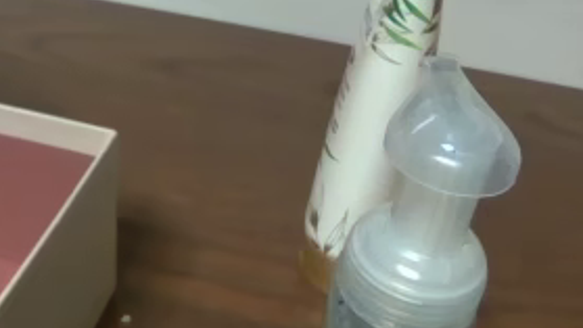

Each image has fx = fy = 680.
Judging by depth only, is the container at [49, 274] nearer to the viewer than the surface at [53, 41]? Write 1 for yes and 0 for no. 1
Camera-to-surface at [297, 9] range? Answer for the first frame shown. About 58 cm
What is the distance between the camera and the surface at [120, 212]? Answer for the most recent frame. About 37 cm
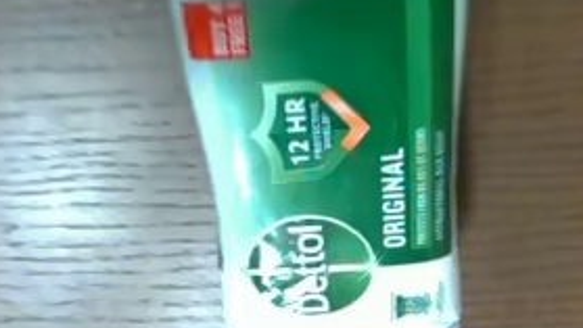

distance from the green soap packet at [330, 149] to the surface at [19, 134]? About 8 cm
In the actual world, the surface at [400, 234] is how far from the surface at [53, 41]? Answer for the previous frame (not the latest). About 42 cm
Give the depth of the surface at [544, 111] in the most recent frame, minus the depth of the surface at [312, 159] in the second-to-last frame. -28 cm
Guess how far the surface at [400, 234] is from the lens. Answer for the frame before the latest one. About 18 cm
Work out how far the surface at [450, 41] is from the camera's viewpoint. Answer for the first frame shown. About 57 cm
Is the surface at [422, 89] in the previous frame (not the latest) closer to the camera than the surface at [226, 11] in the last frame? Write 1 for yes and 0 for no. 0
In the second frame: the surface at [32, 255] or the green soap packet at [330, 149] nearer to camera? The green soap packet at [330, 149]
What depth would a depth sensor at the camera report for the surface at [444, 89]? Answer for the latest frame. About 13 cm
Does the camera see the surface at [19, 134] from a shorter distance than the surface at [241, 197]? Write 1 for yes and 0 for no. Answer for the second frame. 0
